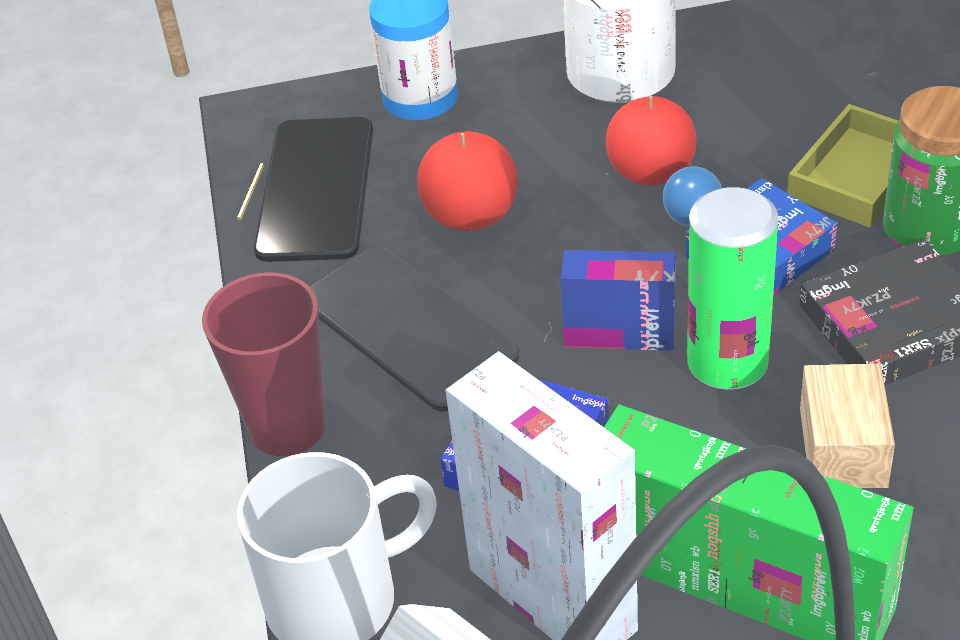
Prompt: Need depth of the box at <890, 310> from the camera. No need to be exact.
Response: The box at <890, 310> sits about 108 centimetres away.

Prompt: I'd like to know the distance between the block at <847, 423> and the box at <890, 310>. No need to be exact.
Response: Estimated: 12 centimetres.

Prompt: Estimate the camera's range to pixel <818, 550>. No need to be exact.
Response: 87 centimetres from the camera.

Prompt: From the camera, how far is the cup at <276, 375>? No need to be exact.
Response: About 100 centimetres.

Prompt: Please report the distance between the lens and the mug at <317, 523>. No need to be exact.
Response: Looks like 99 centimetres.

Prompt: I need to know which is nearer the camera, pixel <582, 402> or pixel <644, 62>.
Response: The closer one is pixel <582, 402>.

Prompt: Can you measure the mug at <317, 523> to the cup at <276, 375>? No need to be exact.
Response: About 9 centimetres.

